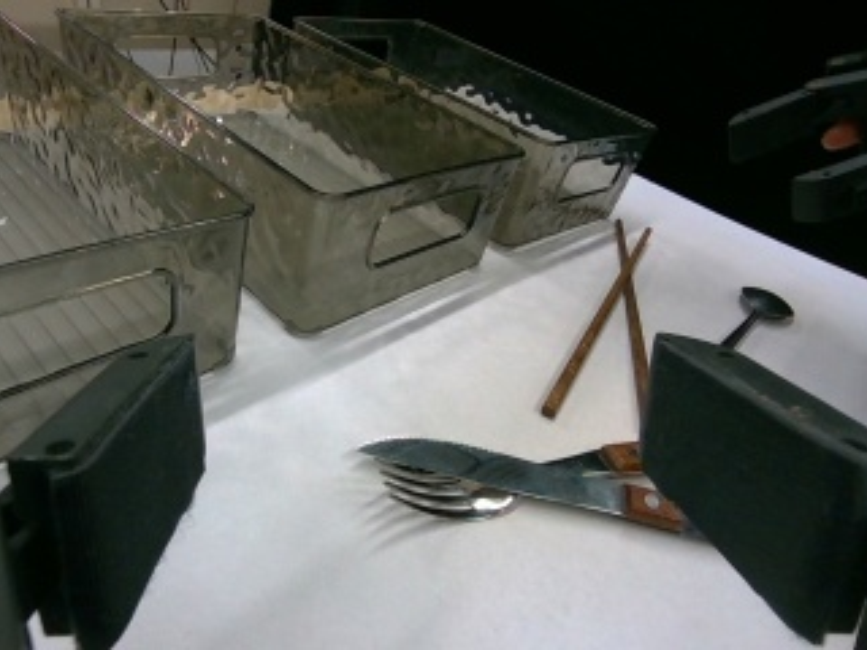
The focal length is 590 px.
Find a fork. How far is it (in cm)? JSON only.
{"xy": [445, 496], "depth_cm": 22.4}
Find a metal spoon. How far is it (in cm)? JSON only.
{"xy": [765, 304], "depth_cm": 39.7}
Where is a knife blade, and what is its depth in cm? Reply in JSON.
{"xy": [497, 469], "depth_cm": 23.2}
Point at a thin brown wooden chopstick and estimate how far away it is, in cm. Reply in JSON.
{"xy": [556, 394], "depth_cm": 28.3}
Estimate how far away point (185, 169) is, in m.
0.239
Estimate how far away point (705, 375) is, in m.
0.084
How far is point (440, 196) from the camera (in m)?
0.291
